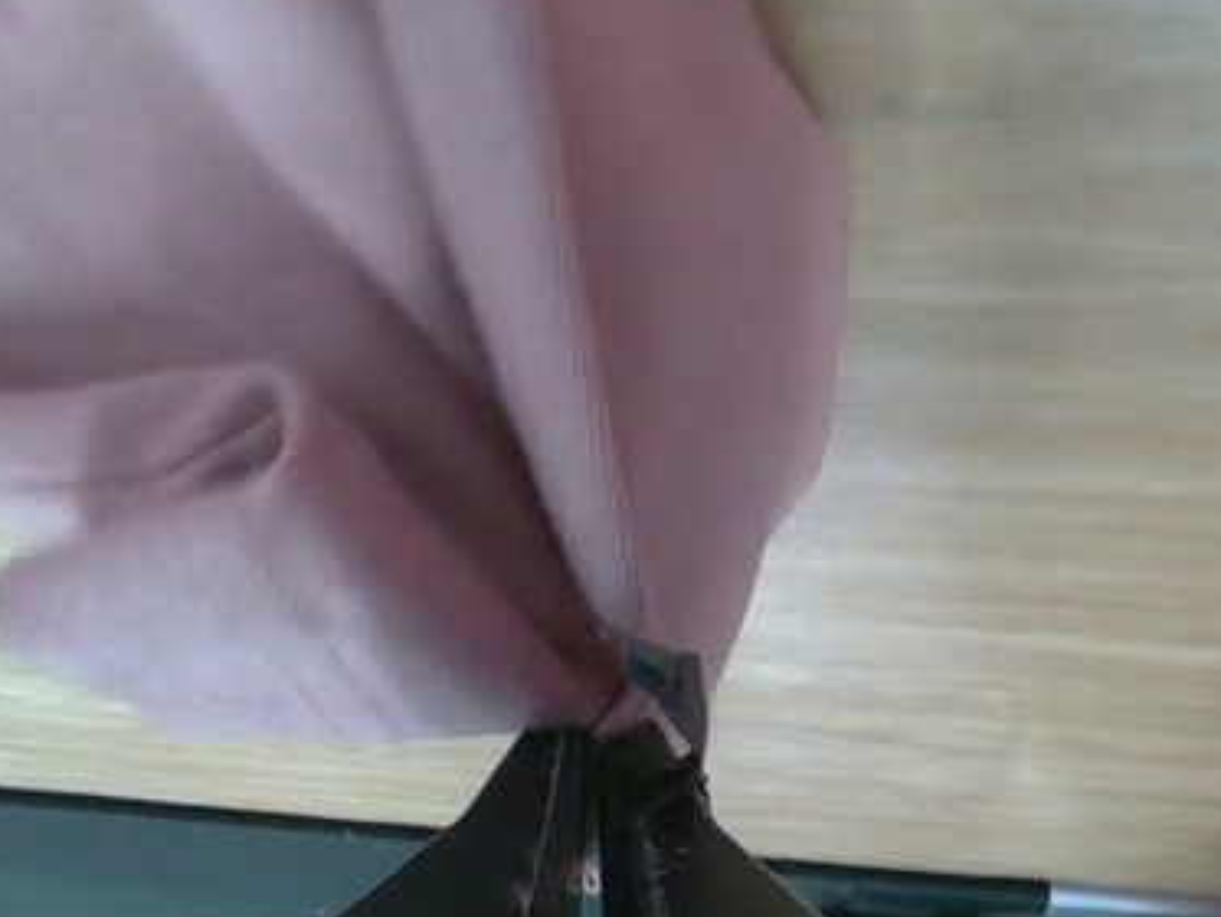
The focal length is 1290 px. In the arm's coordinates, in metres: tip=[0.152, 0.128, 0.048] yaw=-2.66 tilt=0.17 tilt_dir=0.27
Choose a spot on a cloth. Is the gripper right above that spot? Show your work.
Cloth: pixel (296, 207)
Going straight down, the gripper lands at: (645, 509)
Gap right in the picture ≈ -0.040 m
Gap up in the picture ≈ 0.044 m
Picture right, in the arm's axes = (cos(yaw), sin(yaw)) = (cos(-2.66), sin(-2.66)) = (-0.886, -0.463)
Picture up, in the arm's axes = (-sin(yaw), cos(yaw)) = (0.463, -0.886)
Move = gap right · picture right + gap up · picture up = -0.040 · (-0.886, -0.463) + 0.044 · (0.463, -0.886) = (0.056, -0.020) m
Target = tip + move = (0.152, 0.128) + (0.056, -0.020) = (0.208, 0.108) m
Distance to move = √(0.056² + (-0.020)²) = 0.059 m
Lined up (within 0.02 m)? 0.059 ≥ 0.02, so no
